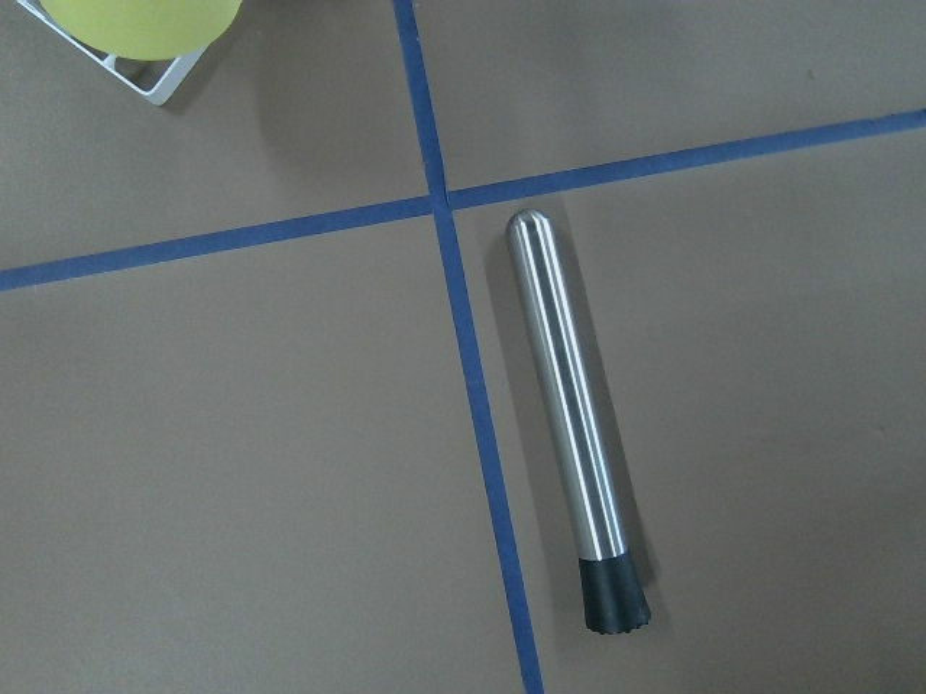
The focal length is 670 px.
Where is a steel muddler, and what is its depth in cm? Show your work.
Pixel: (572, 434)
Endpoints: (517, 214), (621, 632)
Size in pixels = √((621 - 517)² + (632 - 214)²) = 431 px
Real size ≈ 21.0 cm
Depth = focal length × real size / size in pixels = 670 × 21.0 / 431 = 32.6 cm
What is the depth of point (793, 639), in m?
0.352
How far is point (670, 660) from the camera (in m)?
0.348
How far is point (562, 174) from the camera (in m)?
0.347
